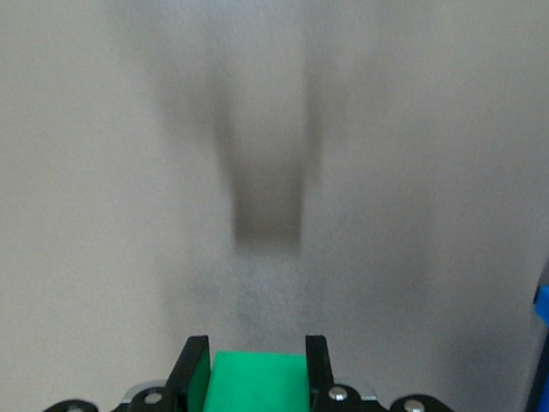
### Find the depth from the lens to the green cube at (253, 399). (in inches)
It's roughly 5.6 in from the lens.

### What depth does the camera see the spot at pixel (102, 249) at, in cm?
23.4 cm, roughly.

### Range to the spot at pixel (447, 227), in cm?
23.2 cm or so.

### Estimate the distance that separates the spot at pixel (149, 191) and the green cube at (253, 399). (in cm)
Roughly 12.1 cm in a straight line.

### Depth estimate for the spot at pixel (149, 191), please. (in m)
The depth is 0.223 m.

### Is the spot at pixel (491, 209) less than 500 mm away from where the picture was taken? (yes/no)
Yes

